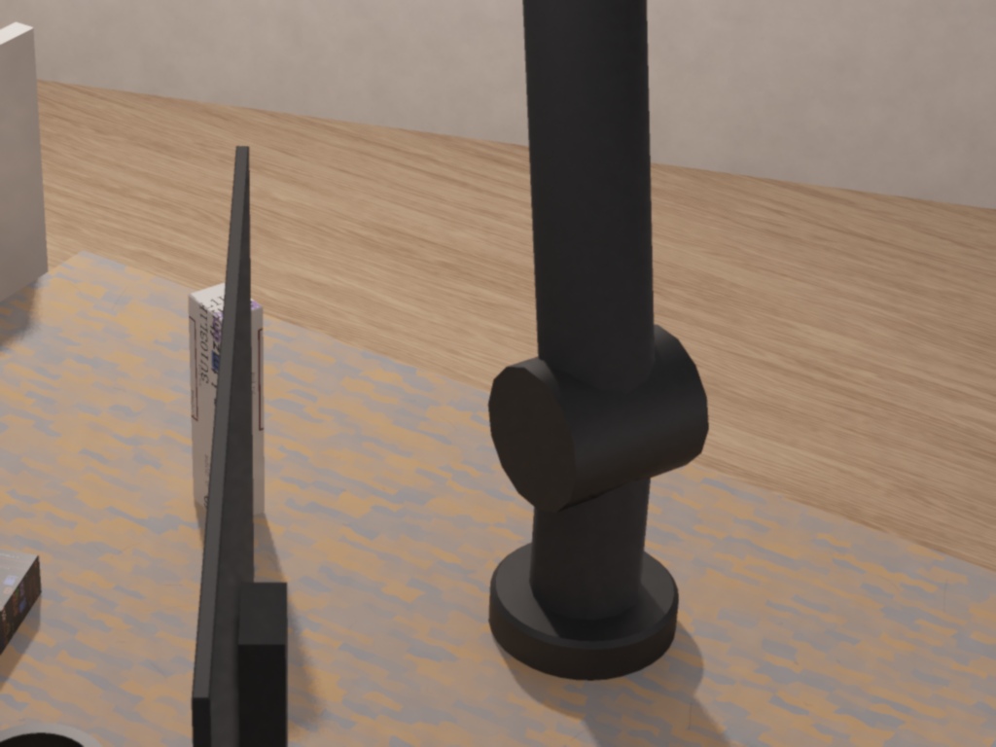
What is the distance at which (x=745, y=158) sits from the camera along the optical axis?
13.019 ft

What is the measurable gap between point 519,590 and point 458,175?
2.245 m

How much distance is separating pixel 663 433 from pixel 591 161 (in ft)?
0.666

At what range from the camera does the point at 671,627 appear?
173.9 cm

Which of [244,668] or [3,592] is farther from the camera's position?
[3,592]

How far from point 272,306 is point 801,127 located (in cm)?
94.2

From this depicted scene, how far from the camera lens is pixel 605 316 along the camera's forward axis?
160.6cm

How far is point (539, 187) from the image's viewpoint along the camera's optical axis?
1589mm

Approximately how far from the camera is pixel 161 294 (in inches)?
84.72

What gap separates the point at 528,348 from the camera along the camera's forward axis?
11.445 feet

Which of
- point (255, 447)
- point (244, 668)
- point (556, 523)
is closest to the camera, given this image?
point (244, 668)

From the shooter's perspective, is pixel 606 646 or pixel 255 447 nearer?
pixel 606 646

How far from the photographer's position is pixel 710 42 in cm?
387.8

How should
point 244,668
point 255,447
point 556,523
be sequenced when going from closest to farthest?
point 244,668 → point 556,523 → point 255,447

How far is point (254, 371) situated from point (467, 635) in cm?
25.2

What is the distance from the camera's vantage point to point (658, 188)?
3.932m

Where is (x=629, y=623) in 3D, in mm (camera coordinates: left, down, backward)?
(-93, 176, -1719)

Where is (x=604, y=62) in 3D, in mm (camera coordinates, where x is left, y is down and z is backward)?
(-67, -196, -1536)

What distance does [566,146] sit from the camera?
1.559m

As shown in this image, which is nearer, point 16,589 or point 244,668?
point 244,668

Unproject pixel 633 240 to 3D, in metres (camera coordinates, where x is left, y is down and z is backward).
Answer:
(-0.089, -0.087, -1.594)

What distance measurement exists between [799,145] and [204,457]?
2246 millimetres

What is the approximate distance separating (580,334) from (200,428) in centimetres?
36.6
